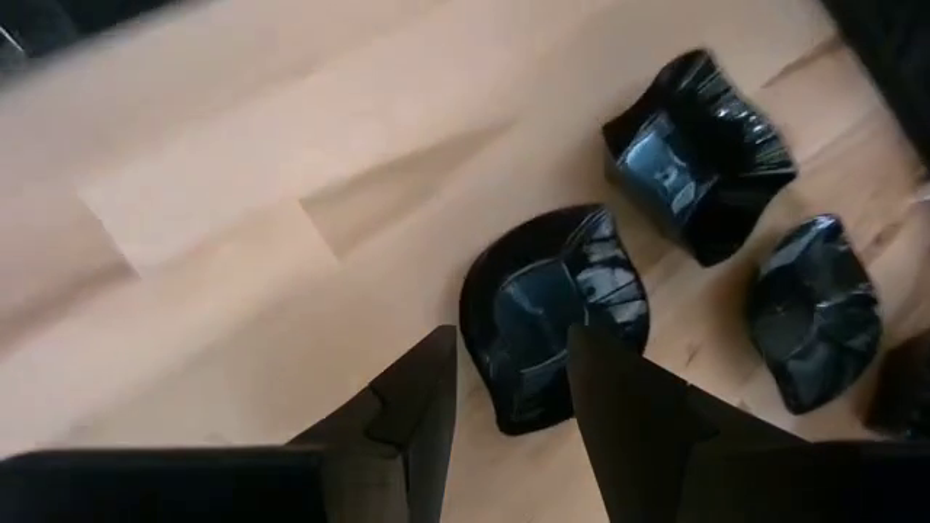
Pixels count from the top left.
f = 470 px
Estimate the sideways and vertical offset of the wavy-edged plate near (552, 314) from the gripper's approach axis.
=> right: 2.4 cm; down: 3.6 cm
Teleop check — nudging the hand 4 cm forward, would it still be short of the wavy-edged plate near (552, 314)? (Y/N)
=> Y
